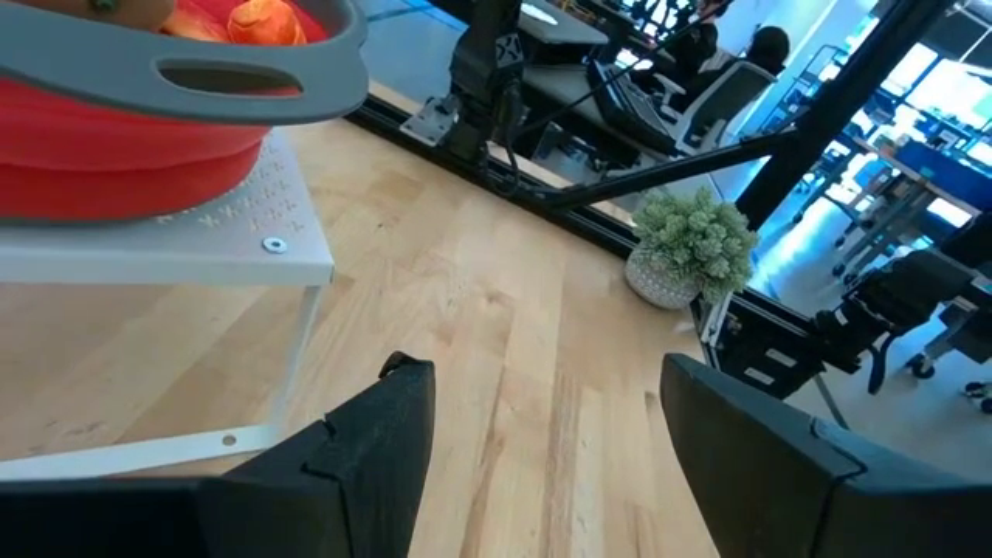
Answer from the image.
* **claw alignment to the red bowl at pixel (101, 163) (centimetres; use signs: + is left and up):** 12, 4
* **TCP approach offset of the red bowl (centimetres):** 5
